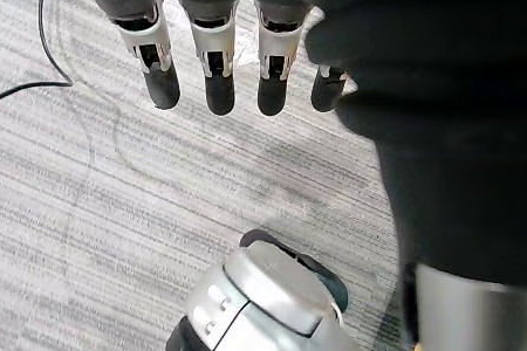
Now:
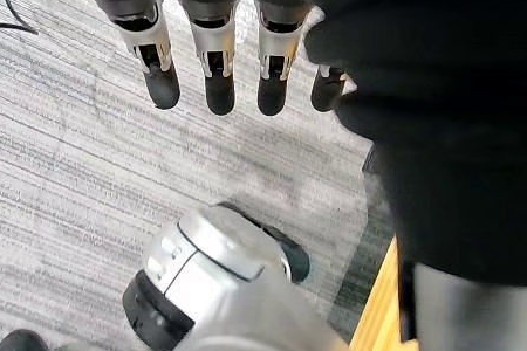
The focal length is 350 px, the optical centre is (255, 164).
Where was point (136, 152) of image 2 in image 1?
[168, 180]
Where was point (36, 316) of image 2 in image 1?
[69, 349]
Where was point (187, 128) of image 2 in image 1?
[218, 153]
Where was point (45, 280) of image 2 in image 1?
[78, 311]
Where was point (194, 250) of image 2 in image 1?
[245, 302]
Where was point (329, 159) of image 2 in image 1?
[365, 183]
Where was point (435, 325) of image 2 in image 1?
on the gripper
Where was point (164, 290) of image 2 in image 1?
[213, 347]
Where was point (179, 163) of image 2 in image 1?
[211, 190]
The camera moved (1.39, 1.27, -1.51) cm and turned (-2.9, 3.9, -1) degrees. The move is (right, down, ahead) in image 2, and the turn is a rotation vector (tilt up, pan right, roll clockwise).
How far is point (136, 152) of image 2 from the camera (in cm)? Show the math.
Match in image 1: (168, 180)
Lens distortion: small
Without the rotation = (168, 180) rotated by (2.9, -3.9, 1) degrees = (142, 161)
Disparity in y = 161 − 152 = 9 px, too small to triangulate
Depth by eye ≈ 54.3 cm
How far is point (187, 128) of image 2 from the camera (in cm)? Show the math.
Match in image 1: (218, 153)
Lens distortion: small
Without the rotation = (218, 153) rotated by (2.9, -3.9, 1) degrees = (194, 134)
Disparity in x = 194 − 187 = 7 px, too small to triangulate
Depth by eye ≈ 55.2 cm
